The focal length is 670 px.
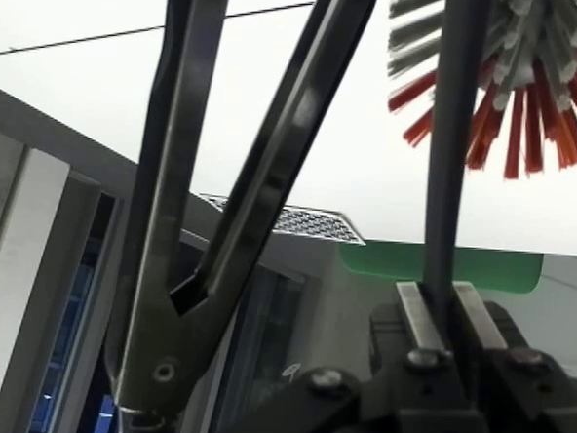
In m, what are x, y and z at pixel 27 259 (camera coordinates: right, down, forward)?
(-1.639, 0.278, 4.251)

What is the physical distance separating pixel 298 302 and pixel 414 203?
20.671ft

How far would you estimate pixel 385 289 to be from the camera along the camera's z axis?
2.07m

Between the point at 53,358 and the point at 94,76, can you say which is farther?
the point at 53,358

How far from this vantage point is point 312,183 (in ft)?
3.61

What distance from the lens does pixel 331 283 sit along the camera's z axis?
220.7 cm

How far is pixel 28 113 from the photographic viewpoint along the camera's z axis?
11.919 ft

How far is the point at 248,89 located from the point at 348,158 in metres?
0.20

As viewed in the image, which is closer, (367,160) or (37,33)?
(37,33)

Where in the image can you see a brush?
(535, 46)

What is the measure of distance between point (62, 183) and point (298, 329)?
356.5 centimetres

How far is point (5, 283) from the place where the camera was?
4.13 metres

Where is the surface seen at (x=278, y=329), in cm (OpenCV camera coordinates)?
(-10.3, 119.9, 703.0)

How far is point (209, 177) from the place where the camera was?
120.6 cm

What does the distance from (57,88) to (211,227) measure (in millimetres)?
4395

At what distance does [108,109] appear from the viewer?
3.264 ft

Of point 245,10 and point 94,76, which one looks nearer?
point 245,10

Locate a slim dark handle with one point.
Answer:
(460,97)

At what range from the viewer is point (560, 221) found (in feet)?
3.24
